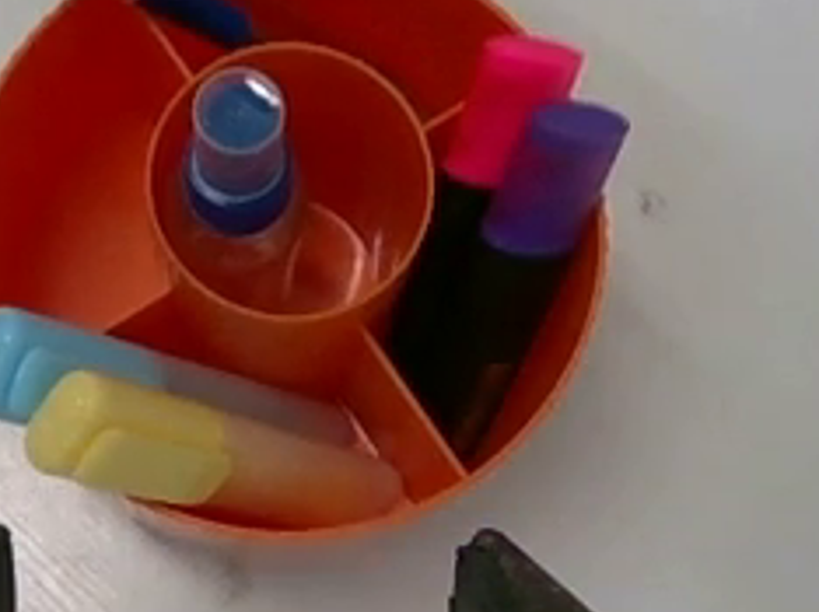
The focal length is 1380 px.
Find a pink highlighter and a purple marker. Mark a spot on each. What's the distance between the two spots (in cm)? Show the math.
Pink highlighter: at (526, 75), depth ≈ 30.7 cm
Purple marker: at (558, 166), depth ≈ 30.3 cm
Gap in the image plane ≈ 2.2 cm
Depth gap = 30.7 - 30.3 = 0.4 cm
Total distance = √(gap in the image plane² + depth gap²) = √(2.2² + 0.4²) = 2.2 cm
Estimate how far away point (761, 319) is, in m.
0.41
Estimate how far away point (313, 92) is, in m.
0.30
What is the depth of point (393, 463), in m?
0.34
